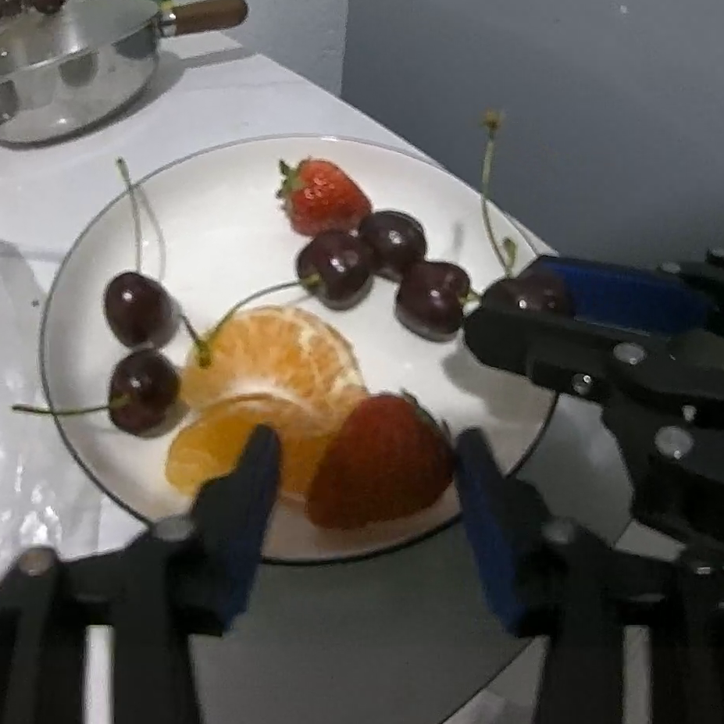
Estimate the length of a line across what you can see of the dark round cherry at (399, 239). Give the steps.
Actual size ≈ 2.2 cm
Opposite edges: (374, 252), (422, 228)
Size in pixels = √((422 - 374)² + (252 - 228)²) = 54 px
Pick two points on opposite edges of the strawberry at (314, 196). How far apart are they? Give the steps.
Actual size ≈ 3.4 cm
Opposite edges: (282, 200), (361, 191)
Size in pixels = √((361 - 282)² + (200 - 191)²) = 80 px
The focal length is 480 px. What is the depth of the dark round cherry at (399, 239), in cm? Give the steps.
Depth = focal length × actual size / size in pixels = 480 × 2.2 / 54 = 19.6 cm
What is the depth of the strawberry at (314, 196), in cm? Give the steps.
Depth = focal length × actual size / size in pixels = 480 × 3.4 / 80 = 20.4 cm
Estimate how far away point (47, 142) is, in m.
0.27
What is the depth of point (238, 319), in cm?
14.8
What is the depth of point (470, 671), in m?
0.12
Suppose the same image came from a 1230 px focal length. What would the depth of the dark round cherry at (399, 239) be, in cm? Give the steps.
Depth = focal length × actual size / size in pixels = 1230 × 2.2 / 54 = 50.1 cm
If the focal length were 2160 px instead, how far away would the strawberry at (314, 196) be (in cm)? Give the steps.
Depth = focal length × actual size / size in pixels = 2160 × 3.4 / 80 = 91.8 cm
